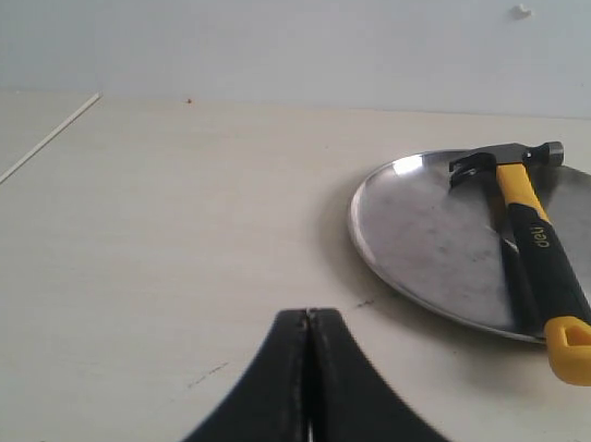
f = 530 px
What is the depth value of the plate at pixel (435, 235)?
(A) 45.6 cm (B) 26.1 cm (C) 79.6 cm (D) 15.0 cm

(A) 45.6 cm

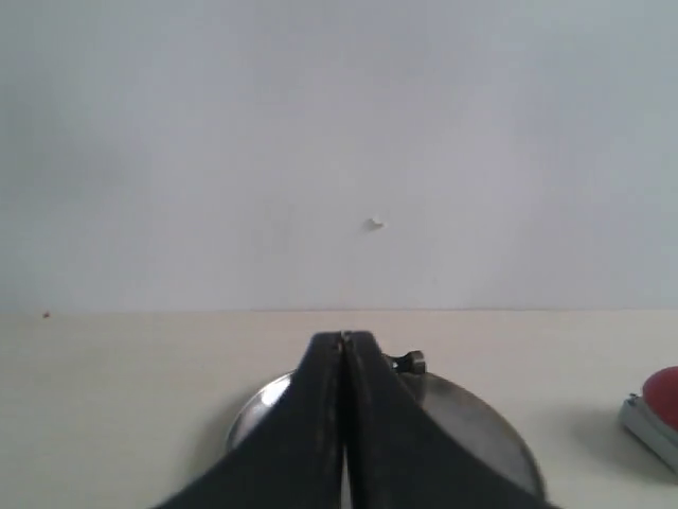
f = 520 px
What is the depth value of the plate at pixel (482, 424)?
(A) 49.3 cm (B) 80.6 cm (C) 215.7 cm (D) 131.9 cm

(A) 49.3 cm

